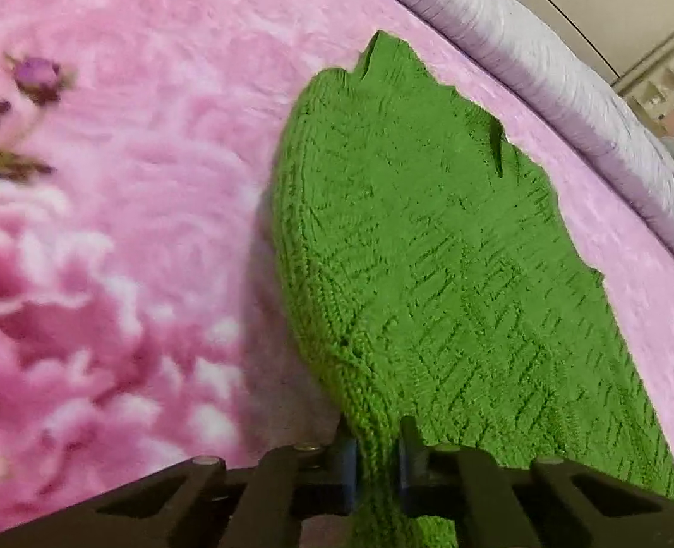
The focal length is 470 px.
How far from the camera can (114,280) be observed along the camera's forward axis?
0.557 ft

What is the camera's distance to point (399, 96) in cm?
43.4

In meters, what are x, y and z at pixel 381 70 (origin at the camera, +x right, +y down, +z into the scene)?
(0.042, -0.207, 0.448)

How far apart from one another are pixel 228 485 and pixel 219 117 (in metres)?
0.237

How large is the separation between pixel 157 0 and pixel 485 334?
35.6 cm

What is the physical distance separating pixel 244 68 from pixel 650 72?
2374 mm

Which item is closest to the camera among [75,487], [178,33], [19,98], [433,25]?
[75,487]

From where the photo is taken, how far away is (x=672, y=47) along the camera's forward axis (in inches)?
69.01

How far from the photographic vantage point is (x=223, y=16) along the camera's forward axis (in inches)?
14.61

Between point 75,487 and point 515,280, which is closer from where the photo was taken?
point 75,487

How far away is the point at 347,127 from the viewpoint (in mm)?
322

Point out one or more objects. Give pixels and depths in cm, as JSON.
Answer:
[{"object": "grey quilted bolster", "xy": [515, 47], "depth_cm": 83.3}, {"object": "green knitted garment", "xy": [439, 263], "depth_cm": 28.6}, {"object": "pink floral blanket", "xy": [73, 194], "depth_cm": 17.7}]

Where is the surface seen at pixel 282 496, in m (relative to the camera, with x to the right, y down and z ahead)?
(-0.011, 0.040, 0.079)

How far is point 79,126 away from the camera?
200 millimetres

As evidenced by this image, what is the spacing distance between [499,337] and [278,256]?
0.147m

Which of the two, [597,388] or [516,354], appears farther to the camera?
[597,388]

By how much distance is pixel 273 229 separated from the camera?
224mm

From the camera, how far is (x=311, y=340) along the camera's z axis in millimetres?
183
